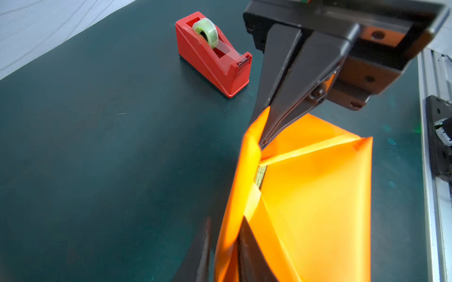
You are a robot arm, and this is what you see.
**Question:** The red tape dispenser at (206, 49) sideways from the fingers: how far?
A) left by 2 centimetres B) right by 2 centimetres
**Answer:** A) left by 2 centimetres

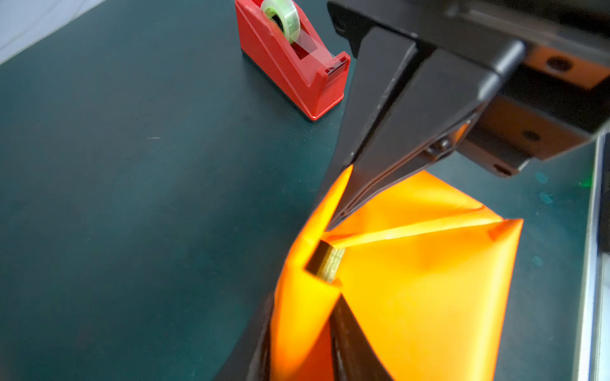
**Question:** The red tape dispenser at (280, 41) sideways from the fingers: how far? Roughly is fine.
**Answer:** Left by 2 centimetres.

